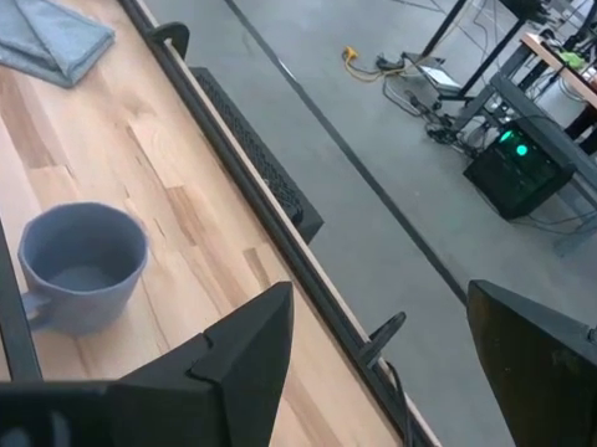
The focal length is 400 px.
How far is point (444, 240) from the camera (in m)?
2.172
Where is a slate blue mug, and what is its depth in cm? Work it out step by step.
Location: (82, 253)
Opposite edges: (83, 203), (83, 334)
Size in pixels = 334 - 203 = 131 px
Real size ~ 11.7 cm
Distance = focal length * real size / size in pixels = 400 * 11.7 / 131 = 35.7 cm
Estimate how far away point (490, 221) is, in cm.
251.8
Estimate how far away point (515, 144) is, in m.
2.487
